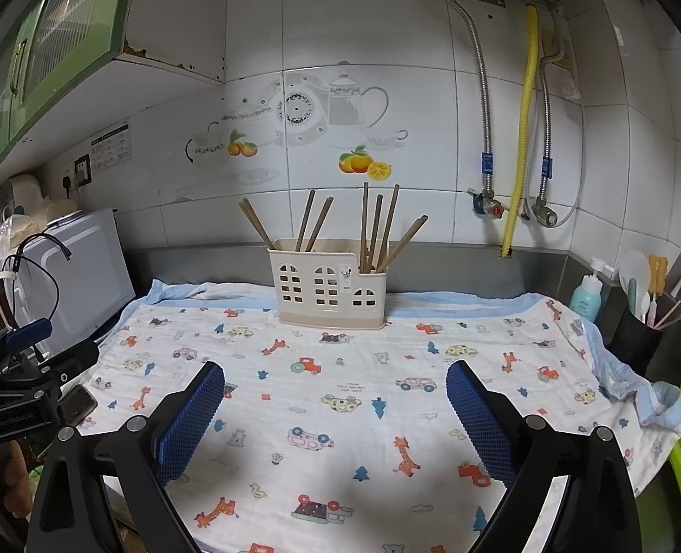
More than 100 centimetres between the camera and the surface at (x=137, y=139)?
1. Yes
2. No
2. No

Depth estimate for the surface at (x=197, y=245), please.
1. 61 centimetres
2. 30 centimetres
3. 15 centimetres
1. 61 centimetres

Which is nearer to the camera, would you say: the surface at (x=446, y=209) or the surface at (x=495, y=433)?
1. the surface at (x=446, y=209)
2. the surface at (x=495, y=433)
2. the surface at (x=495, y=433)

